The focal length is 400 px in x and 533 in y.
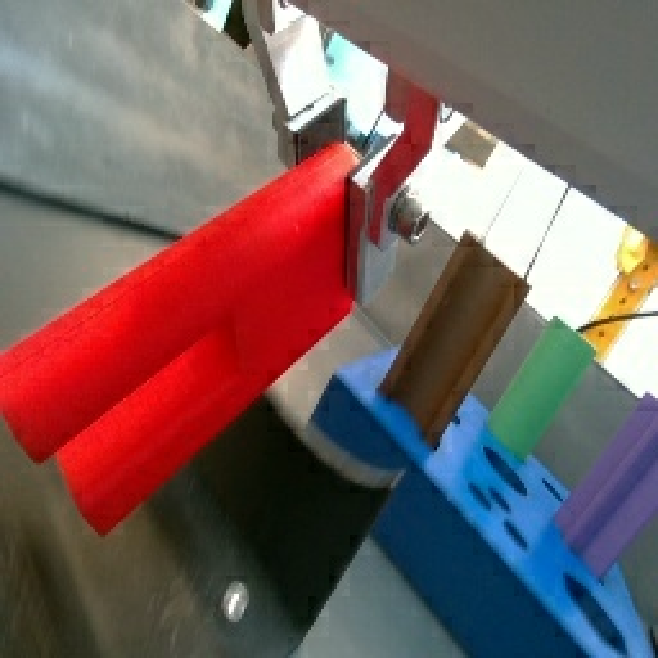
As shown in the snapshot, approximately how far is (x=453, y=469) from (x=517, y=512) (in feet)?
0.192

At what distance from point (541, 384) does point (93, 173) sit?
0.405 meters

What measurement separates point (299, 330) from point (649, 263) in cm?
57.0

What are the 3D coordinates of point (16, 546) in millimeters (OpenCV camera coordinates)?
(-98, 52, 128)

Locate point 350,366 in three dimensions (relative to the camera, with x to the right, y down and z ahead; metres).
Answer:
(0.021, 0.020, 0.282)

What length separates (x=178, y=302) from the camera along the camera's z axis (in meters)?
0.098

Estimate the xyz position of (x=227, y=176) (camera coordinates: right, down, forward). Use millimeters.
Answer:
(-106, -129, 451)

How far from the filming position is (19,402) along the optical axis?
82 mm

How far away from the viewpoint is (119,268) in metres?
0.294

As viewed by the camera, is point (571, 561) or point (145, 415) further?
point (571, 561)

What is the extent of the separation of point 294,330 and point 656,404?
0.943 feet

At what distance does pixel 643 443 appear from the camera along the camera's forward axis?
27.0 cm

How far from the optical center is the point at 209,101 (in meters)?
0.442

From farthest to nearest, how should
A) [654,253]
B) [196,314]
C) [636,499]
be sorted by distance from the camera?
[654,253] > [636,499] > [196,314]

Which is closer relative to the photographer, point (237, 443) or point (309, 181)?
point (309, 181)

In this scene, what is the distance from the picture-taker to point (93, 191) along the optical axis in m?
0.319

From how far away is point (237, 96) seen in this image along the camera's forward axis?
19.13 inches

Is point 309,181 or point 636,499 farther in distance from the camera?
point 636,499

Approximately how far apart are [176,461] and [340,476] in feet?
0.220

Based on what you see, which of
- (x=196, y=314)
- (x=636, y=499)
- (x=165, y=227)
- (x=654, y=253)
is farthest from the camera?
(x=654, y=253)

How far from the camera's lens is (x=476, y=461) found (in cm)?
30.2

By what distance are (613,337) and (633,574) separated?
0.215 m

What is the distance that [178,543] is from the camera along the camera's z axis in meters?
0.164
